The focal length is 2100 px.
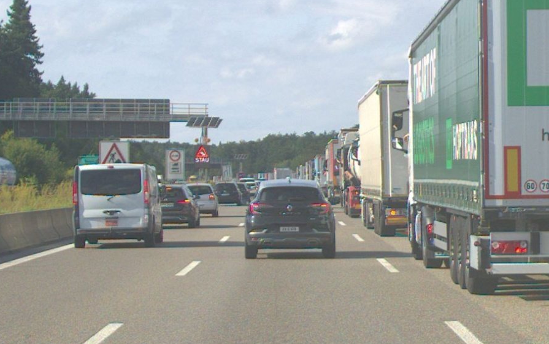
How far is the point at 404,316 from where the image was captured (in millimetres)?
23547

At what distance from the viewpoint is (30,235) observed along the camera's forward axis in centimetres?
4946

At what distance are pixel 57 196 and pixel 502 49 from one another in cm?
3756

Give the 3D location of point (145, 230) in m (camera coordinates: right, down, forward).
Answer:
(-2.97, 1.32, 48.26)

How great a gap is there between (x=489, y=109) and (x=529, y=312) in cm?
244

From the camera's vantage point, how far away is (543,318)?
23.6 meters

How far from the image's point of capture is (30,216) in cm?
5062

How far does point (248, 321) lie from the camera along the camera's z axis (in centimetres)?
2265

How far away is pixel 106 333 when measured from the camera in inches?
825

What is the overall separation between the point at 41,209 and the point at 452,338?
3372cm

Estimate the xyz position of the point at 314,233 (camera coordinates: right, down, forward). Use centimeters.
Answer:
(76, 117, 4007)

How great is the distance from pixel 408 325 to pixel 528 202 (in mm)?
3371

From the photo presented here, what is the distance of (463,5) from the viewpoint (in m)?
24.5

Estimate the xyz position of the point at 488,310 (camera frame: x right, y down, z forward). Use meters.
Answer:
(2.46, 1.58, 24.09)

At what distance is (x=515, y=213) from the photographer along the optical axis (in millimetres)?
24339

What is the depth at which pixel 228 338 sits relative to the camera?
2007 cm
